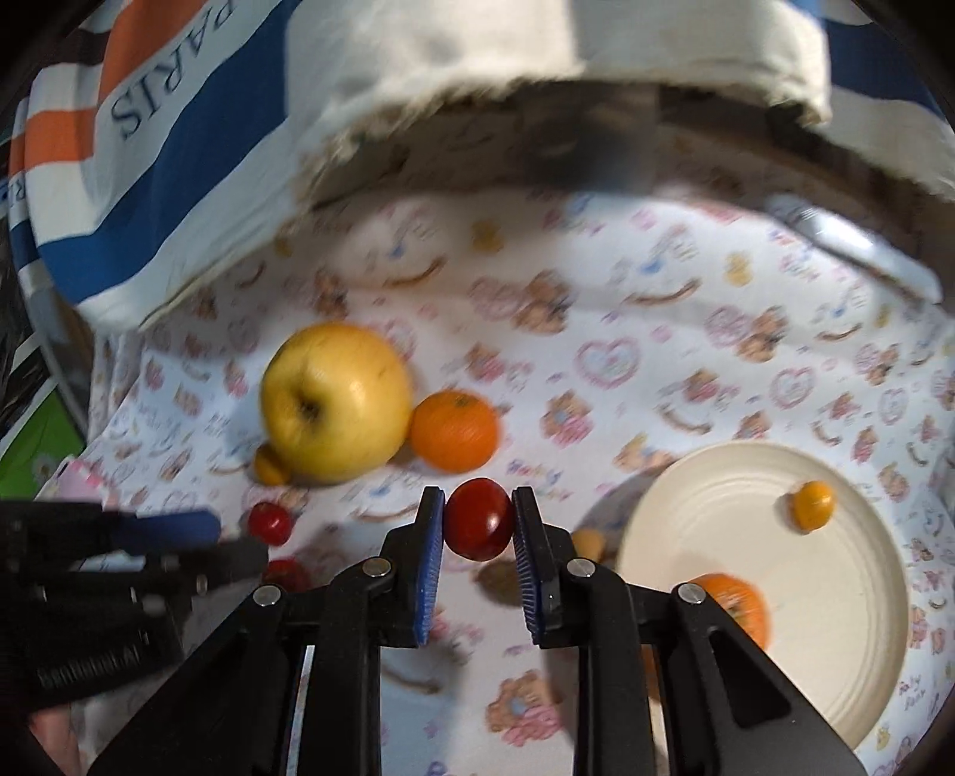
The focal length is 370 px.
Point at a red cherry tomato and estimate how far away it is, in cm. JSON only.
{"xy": [479, 519], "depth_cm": 10.9}
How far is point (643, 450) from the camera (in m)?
0.209
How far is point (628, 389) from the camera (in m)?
0.202
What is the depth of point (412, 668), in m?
0.122
